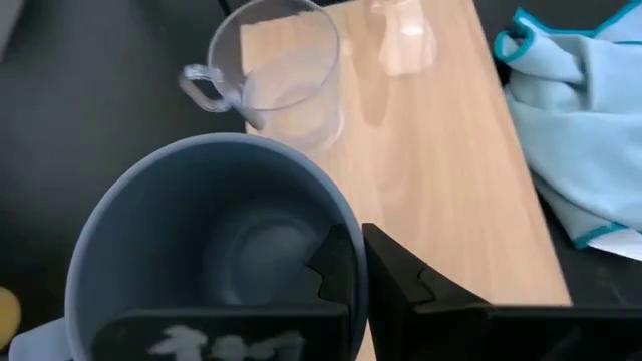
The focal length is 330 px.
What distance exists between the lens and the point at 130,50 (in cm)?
33.7

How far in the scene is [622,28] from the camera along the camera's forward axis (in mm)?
258

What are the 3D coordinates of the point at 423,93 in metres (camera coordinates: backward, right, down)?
(-0.241, 0.076, -0.066)

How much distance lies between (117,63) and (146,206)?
304 mm

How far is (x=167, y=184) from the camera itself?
10.8 centimetres

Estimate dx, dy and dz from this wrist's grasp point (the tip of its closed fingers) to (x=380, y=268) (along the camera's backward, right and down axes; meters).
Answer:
(0.035, 0.003, 0.001)

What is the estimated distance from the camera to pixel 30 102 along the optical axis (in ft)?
1.100

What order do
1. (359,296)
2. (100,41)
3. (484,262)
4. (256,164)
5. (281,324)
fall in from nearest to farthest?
(281,324)
(359,296)
(256,164)
(484,262)
(100,41)

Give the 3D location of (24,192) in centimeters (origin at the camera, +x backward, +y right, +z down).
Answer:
(-31.1, -28.6, 0.8)

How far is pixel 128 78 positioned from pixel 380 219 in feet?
0.950

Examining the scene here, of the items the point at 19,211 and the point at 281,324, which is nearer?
the point at 281,324

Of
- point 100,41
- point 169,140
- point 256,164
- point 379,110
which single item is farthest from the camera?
point 100,41

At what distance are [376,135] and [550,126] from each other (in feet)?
0.389

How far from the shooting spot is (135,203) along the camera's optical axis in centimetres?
10.3

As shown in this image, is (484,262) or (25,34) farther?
(25,34)

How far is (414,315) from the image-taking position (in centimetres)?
5.6

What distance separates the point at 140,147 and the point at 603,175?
1.239ft

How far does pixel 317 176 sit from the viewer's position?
3.60 inches

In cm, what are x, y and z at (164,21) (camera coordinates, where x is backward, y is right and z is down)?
(-34.1, -16.6, -17.1)

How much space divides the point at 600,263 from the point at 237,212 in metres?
0.267

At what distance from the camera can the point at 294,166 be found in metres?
0.100

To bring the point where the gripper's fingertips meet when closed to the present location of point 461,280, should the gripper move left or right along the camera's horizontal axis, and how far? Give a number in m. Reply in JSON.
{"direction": "right", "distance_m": 0.080}

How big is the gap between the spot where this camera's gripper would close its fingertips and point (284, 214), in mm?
44

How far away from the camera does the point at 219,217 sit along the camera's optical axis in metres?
0.137

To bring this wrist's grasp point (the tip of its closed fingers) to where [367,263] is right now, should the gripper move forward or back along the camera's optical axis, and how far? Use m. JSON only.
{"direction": "back", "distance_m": 0.024}

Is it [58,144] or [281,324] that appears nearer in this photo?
[281,324]

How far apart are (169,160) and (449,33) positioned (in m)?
0.236
